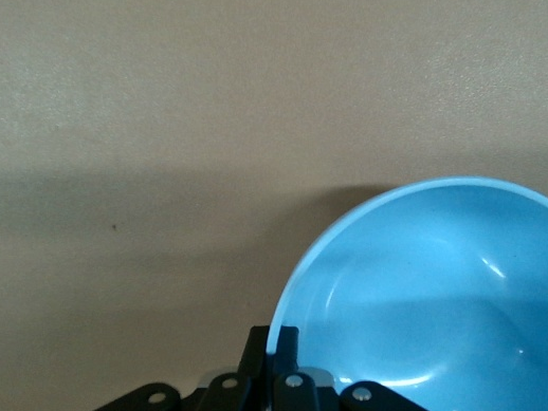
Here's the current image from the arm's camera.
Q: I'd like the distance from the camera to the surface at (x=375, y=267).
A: 0.178 metres.
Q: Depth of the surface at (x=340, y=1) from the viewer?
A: 0.176 metres.
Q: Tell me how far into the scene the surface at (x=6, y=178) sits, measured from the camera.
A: Its depth is about 0.198 metres.
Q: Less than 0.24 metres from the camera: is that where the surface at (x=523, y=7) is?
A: yes
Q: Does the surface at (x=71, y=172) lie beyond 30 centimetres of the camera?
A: no
